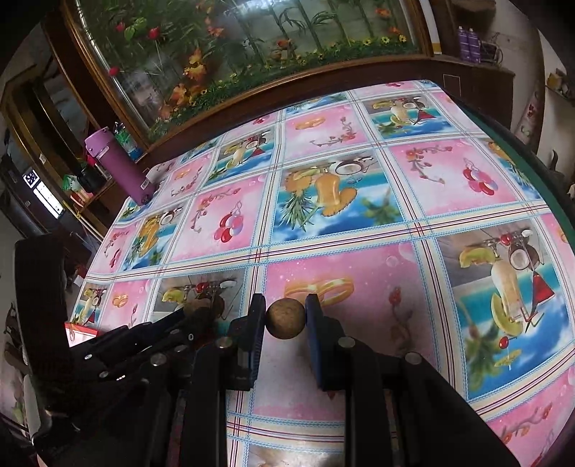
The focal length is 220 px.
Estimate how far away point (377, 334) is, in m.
0.125
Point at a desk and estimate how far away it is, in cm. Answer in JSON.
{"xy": [359, 200], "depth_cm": 20.0}
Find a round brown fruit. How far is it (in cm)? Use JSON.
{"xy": [286, 318], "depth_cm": 11.0}
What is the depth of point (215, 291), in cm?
19.5
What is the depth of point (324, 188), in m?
0.227
